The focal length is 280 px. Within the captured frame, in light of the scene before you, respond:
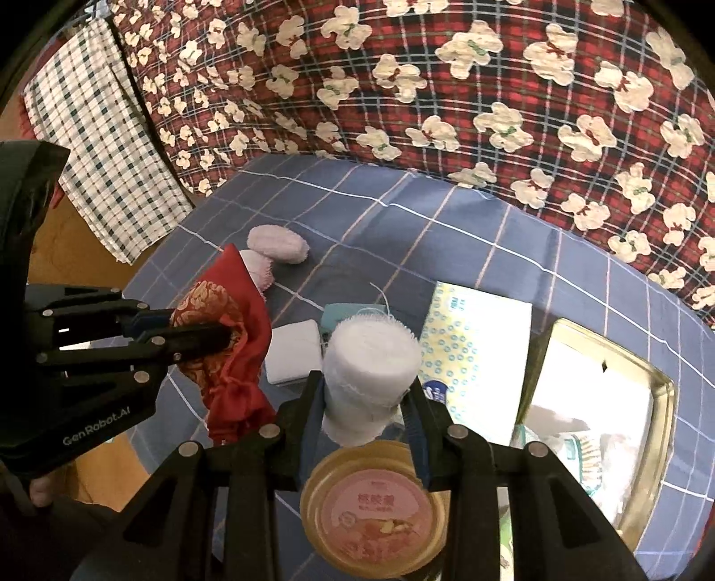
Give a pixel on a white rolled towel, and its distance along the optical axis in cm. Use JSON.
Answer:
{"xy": [371, 358], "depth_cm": 9.3}

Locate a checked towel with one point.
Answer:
(103, 134)

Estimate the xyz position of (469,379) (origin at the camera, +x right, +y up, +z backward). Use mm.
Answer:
(80, -53, -186)

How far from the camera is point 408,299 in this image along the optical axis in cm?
29.1

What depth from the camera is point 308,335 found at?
252 mm

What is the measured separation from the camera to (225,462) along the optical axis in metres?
0.065

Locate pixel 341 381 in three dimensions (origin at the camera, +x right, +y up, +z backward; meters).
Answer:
(-0.007, -0.026, -0.094)

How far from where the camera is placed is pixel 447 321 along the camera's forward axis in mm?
213

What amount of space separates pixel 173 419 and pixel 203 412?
1.96 inches

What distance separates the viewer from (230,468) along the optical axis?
63 millimetres

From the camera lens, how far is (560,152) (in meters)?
0.229

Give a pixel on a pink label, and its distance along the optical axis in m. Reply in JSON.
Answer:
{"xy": [380, 510], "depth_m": 0.149}

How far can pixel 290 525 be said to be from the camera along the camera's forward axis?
186mm

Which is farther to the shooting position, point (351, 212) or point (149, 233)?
point (149, 233)

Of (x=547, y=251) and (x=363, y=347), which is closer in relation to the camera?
(x=363, y=347)

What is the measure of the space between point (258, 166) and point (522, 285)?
21.78 inches

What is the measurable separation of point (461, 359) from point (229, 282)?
167 mm

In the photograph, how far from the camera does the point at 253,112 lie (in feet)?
1.447

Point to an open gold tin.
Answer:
(648, 389)

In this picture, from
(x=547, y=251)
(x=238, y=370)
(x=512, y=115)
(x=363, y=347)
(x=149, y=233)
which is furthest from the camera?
(x=149, y=233)

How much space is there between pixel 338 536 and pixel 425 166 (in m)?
0.462

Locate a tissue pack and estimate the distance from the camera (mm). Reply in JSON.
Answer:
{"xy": [478, 344], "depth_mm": 197}
